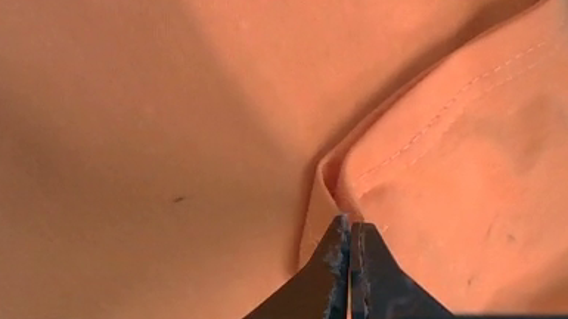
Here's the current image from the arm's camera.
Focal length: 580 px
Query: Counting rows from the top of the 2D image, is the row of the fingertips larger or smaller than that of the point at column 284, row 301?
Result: Smaller.
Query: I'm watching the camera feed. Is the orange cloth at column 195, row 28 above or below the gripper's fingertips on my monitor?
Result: Above.
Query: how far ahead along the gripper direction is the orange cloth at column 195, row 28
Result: 2.5 cm.
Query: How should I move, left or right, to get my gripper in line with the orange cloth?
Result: Left.
